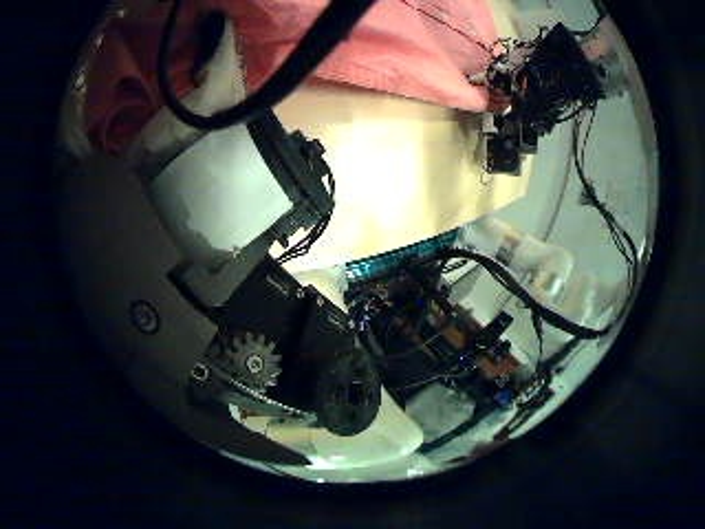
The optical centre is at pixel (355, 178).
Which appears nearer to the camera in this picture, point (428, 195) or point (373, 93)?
point (373, 93)

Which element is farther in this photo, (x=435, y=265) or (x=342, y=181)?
(x=435, y=265)

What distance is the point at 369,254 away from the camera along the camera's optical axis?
0.246 meters

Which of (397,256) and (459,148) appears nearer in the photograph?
(459,148)

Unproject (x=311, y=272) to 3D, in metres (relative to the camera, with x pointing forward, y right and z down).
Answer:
(0.227, -0.065, 0.141)

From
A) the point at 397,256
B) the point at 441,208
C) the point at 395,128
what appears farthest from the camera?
the point at 397,256

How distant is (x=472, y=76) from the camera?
21.8 centimetres

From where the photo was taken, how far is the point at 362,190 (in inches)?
8.19

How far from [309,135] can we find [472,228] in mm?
456

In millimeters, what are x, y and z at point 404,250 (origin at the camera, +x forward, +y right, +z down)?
(342, 108, 157)

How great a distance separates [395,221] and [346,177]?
0.108 metres

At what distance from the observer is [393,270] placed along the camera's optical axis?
354 millimetres

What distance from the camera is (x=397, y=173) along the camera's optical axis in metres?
0.219

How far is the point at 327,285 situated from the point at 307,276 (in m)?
0.032

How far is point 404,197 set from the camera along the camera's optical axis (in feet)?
0.772

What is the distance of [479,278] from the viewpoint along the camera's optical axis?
3.583 feet

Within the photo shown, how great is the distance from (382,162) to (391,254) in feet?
0.731

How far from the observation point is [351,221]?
0.216 metres

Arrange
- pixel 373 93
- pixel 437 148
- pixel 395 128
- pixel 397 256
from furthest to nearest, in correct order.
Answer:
pixel 397 256 > pixel 437 148 > pixel 395 128 > pixel 373 93

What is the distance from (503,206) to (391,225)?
43.1 cm

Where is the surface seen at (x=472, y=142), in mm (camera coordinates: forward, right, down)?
(260, 213, -66)

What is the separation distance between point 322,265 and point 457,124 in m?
0.299

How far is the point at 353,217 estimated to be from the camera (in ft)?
0.705
